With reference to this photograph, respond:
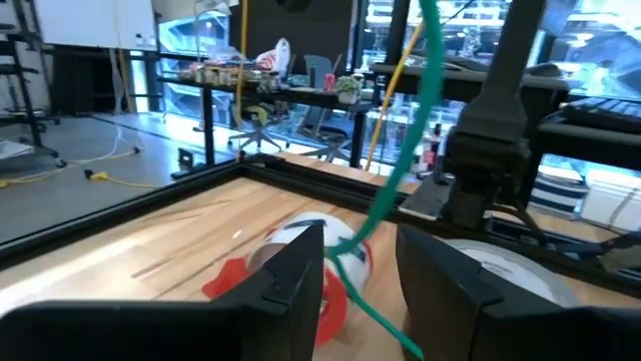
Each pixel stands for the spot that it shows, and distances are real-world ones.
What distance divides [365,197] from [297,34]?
3255 millimetres

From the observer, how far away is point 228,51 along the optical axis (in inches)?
97.73

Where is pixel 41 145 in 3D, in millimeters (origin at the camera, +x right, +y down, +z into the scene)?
(-2400, -319, 2730)

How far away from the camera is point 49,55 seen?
347.5cm

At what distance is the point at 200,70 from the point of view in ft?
7.21

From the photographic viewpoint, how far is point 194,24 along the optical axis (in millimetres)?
3890

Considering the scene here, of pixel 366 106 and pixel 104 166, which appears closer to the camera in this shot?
pixel 366 106

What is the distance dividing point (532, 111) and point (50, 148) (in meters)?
3.54

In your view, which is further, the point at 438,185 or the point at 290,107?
the point at 290,107

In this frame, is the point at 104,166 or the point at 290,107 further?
the point at 290,107

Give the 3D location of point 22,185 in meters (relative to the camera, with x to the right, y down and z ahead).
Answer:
(-2.110, 0.011, 2.250)

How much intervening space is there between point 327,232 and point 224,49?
104.67 inches

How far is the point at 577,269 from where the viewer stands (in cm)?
35.5

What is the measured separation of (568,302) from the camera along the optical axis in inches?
8.22

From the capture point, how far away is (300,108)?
321.1 centimetres

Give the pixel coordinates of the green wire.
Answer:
(386, 196)

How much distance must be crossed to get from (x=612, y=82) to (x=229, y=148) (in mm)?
3337

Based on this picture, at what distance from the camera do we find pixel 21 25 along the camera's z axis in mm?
3035
